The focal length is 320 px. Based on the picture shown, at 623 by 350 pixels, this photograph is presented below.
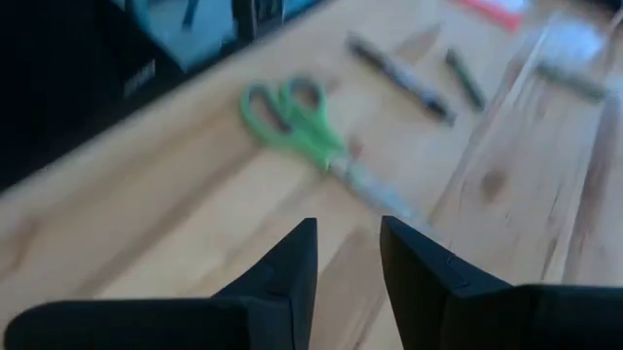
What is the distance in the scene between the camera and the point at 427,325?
0.068 m

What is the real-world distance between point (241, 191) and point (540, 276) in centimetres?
21.2

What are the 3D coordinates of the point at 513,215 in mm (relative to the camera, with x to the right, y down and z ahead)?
(149, 29, 238)

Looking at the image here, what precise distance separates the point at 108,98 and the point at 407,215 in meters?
0.244

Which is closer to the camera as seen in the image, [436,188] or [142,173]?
[142,173]

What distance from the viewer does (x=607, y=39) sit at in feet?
1.385

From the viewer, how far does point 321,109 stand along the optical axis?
10.32 inches

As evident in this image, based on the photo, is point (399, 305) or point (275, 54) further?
point (275, 54)

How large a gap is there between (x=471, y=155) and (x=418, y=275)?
0.747ft

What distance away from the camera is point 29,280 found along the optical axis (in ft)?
0.561

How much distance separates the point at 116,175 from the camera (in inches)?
8.40

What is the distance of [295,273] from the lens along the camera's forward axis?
0.218ft

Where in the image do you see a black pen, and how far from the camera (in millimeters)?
[399,72], 316 millimeters

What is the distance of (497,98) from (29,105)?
396 millimetres

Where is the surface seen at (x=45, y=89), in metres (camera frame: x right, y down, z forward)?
(-0.196, -0.062, 0.225)

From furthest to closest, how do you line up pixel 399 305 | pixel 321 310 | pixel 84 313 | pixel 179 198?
1. pixel 179 198
2. pixel 321 310
3. pixel 399 305
4. pixel 84 313

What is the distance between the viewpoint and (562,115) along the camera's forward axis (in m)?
0.316

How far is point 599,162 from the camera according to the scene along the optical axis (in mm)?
284
